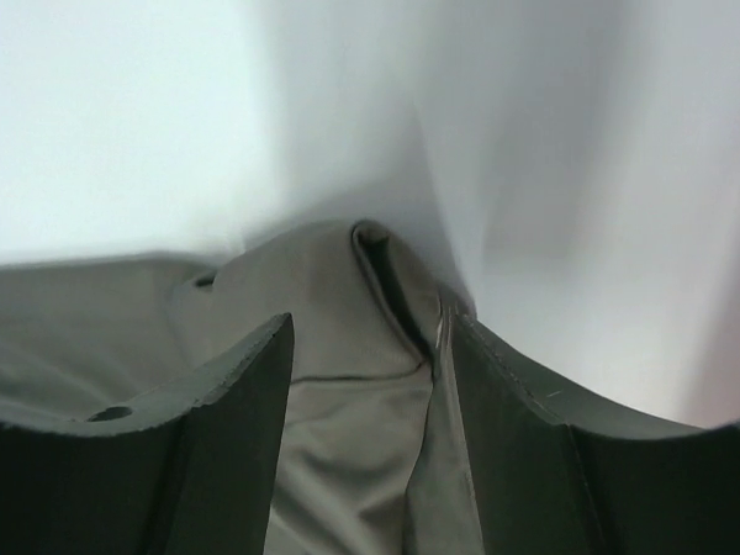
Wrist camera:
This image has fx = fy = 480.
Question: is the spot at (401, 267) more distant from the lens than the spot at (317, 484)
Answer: No

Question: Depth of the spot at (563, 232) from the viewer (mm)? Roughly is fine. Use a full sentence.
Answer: The spot at (563, 232) is at a depth of 174 mm.

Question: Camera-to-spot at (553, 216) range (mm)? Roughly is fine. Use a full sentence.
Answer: The scene depth at the spot at (553, 216) is 173 mm.

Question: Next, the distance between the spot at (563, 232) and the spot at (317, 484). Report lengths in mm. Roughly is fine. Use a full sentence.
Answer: The segment joining the spot at (563, 232) and the spot at (317, 484) has a length of 178 mm.

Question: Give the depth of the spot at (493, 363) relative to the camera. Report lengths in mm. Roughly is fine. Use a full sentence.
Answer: The depth of the spot at (493, 363) is 111 mm.

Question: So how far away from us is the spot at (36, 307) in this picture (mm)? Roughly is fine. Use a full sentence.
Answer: In this image, the depth of the spot at (36, 307) is roughly 283 mm.

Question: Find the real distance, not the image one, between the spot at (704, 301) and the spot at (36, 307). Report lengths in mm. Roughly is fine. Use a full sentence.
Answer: The spot at (704, 301) and the spot at (36, 307) are 351 mm apart.

